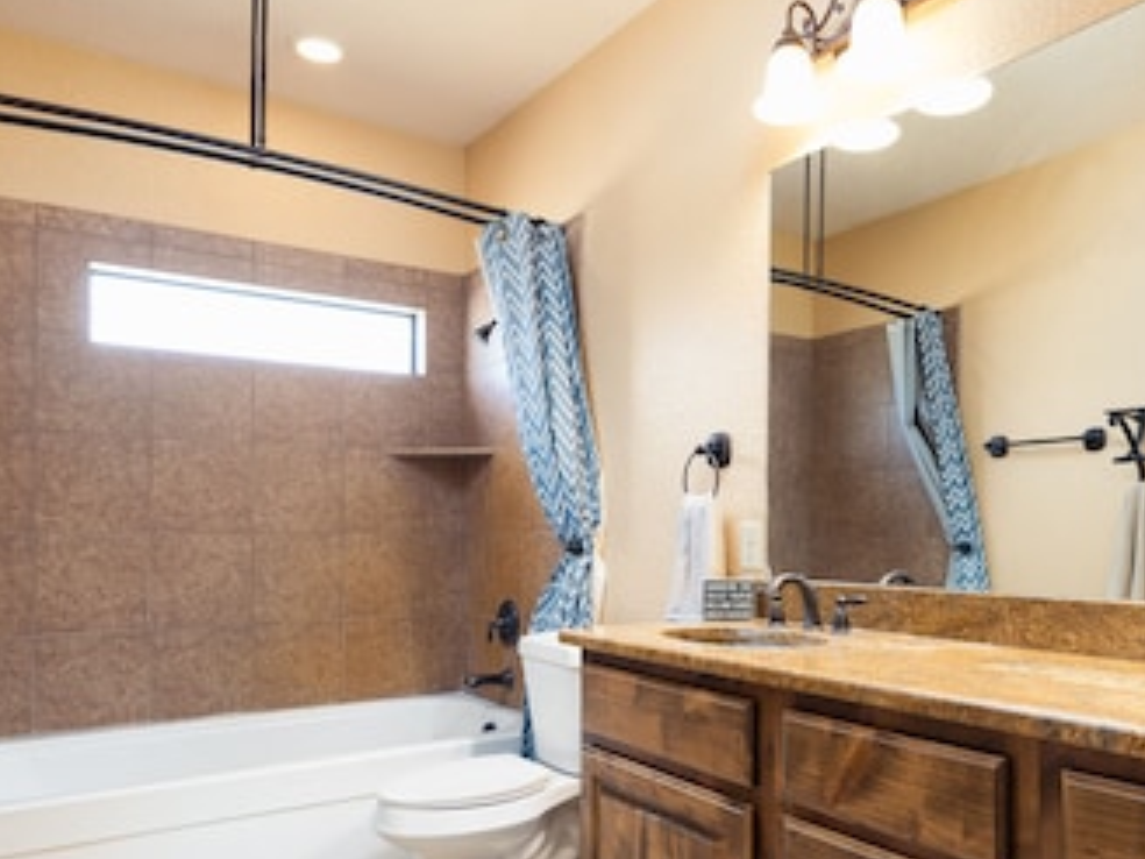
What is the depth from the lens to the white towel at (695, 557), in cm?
243.0
